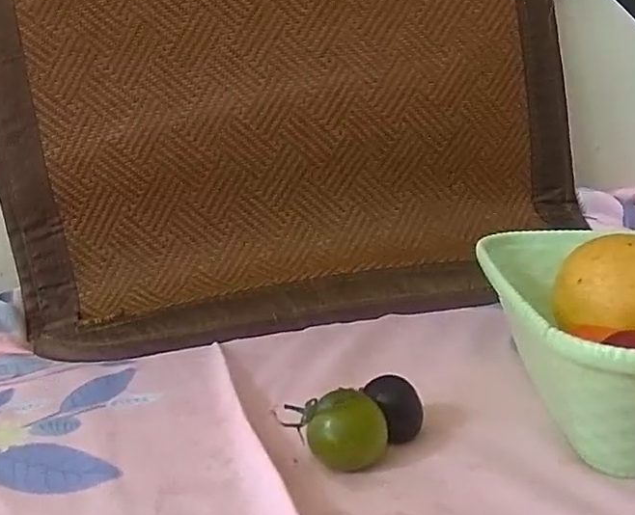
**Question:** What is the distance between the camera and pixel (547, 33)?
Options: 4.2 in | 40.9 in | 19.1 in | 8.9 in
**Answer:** 19.1 in

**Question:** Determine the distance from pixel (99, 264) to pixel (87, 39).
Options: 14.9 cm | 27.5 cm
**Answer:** 14.9 cm

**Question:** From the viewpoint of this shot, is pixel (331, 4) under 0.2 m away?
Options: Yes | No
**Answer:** No

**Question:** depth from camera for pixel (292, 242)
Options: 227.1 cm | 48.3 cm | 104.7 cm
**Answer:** 48.3 cm

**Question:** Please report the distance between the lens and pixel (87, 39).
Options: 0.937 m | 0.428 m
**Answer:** 0.428 m

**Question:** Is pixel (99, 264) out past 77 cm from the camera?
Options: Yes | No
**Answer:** No

